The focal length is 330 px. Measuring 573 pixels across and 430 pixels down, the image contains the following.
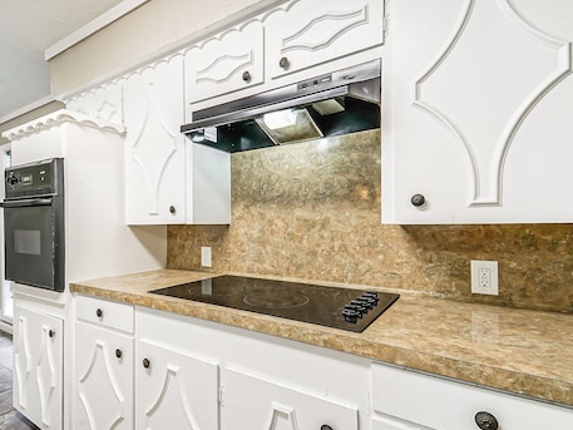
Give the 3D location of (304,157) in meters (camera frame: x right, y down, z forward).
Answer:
(0.08, -0.30, 1.76)

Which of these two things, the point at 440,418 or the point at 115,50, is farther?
the point at 115,50

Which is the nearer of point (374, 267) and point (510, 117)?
point (510, 117)

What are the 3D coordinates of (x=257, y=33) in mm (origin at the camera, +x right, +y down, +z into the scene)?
(-140, -809, 1496)

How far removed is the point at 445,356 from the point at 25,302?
2.28 m

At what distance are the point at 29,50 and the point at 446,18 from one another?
271 cm

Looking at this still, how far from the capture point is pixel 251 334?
1.12 m

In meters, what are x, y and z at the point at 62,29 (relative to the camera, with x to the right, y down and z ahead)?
(-1.47, -1.21, 2.04)

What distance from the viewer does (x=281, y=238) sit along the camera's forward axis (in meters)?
1.82

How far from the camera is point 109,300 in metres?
1.51

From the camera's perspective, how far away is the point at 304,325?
1.03m

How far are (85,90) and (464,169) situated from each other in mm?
2344

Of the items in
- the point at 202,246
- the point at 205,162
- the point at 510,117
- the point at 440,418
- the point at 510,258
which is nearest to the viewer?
the point at 440,418

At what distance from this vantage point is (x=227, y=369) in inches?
45.7

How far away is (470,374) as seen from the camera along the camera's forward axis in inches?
31.5

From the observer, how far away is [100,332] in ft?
5.05

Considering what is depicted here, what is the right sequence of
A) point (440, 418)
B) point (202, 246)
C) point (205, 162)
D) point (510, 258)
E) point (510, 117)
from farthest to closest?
point (202, 246)
point (205, 162)
point (510, 258)
point (510, 117)
point (440, 418)

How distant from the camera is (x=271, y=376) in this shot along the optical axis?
1.08m

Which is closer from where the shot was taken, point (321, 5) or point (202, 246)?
point (321, 5)

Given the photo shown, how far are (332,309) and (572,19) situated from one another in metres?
1.07

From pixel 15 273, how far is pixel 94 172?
81 cm

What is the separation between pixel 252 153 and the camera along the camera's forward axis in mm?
1907

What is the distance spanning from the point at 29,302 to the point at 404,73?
2.33 metres
